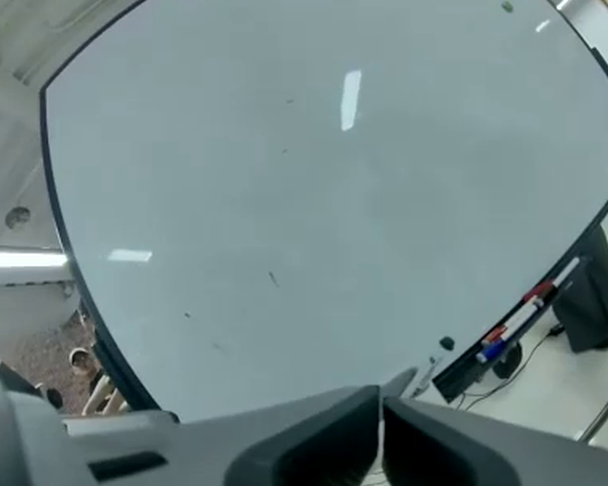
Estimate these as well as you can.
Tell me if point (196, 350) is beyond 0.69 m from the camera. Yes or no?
No.
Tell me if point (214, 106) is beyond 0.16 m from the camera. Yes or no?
Yes.
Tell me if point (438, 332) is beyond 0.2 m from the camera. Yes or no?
Yes.
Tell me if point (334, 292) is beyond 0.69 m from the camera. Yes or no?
No.
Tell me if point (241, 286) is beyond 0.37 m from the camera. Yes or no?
No.
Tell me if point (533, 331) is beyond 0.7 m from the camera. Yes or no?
Yes.
